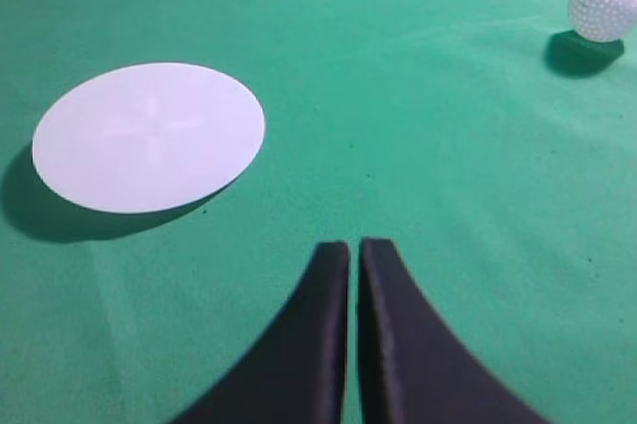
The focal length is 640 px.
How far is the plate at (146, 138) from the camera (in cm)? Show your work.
Actual span ~ 11.5 cm
Edge pixels: (33, 161), (262, 115)
Span in pixels = sqrt((262 - 33)**2 + (161 - 115)**2) = 234 px
Distance from the camera = focal length * actual span / span in pixels = 640 * 11.5 / 234 = 31.5 cm
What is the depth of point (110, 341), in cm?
25.6
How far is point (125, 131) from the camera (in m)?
0.340
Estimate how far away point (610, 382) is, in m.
0.224
